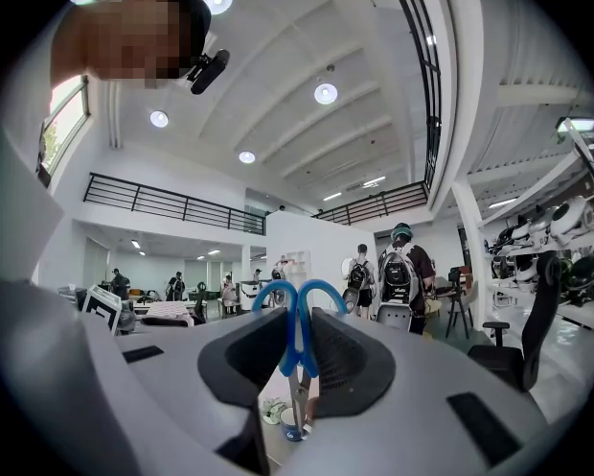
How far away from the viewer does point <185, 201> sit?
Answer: In this image, the depth of point <185, 201> is roughly 367 centimeters.
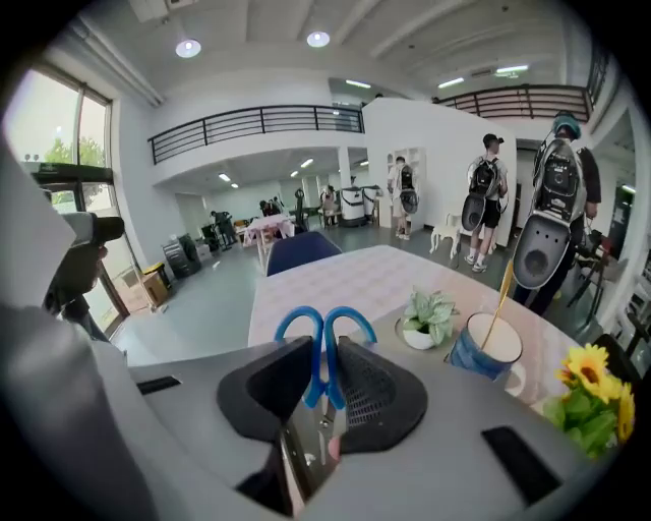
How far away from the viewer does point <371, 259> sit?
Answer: In this image, the depth of point <371, 259> is roughly 63 centimeters.
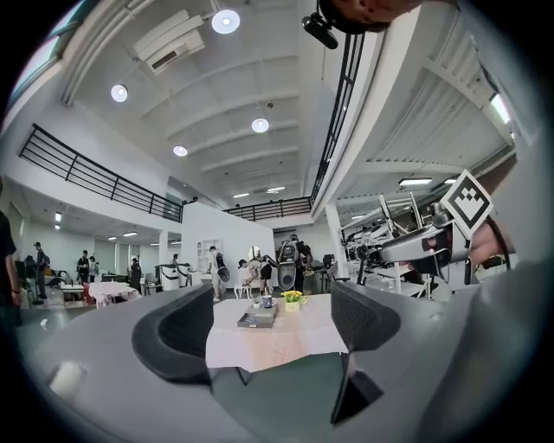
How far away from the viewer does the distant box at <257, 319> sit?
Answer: In this image, the depth of the distant box at <257, 319> is roughly 79 centimeters.
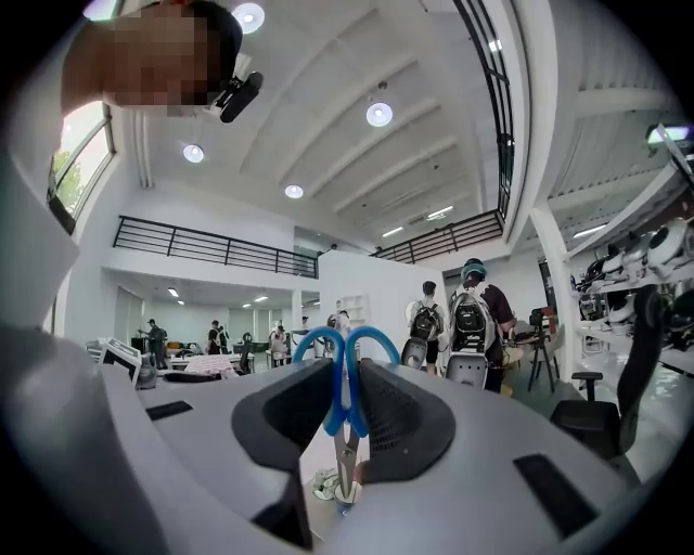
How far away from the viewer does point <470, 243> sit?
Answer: In this image, the depth of point <470, 243> is roughly 382 centimeters.
